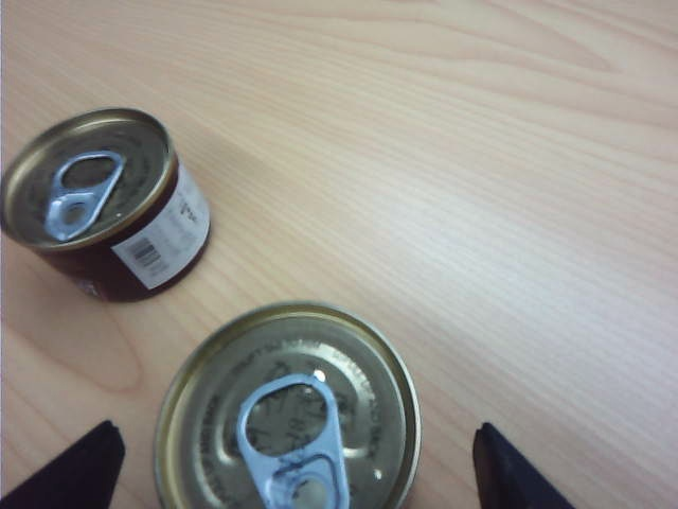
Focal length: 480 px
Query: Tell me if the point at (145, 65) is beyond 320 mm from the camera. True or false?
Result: false
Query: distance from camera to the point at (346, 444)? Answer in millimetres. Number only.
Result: 96
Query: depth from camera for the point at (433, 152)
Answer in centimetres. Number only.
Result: 18.5
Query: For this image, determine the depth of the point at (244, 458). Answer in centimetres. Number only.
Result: 9.8
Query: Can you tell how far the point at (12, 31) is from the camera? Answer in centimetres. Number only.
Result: 26.8
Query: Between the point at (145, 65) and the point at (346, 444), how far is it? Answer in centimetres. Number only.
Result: 21.3
